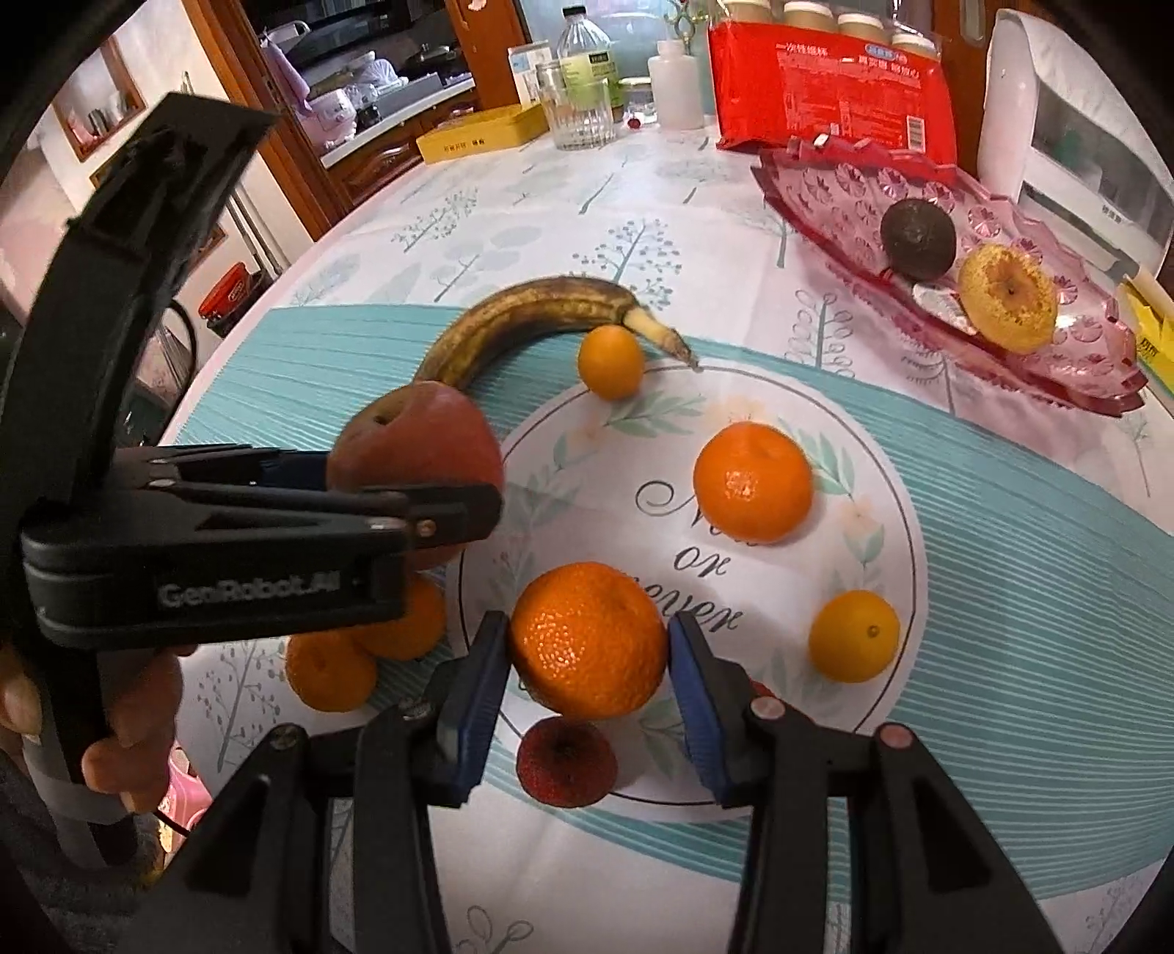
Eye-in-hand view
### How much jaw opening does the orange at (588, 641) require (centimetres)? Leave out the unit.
3.9

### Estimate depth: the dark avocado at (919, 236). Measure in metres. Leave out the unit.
0.183

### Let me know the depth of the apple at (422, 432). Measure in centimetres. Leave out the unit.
13.3

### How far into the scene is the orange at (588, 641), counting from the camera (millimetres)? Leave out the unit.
100

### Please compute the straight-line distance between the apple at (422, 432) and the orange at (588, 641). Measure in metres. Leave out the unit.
0.082

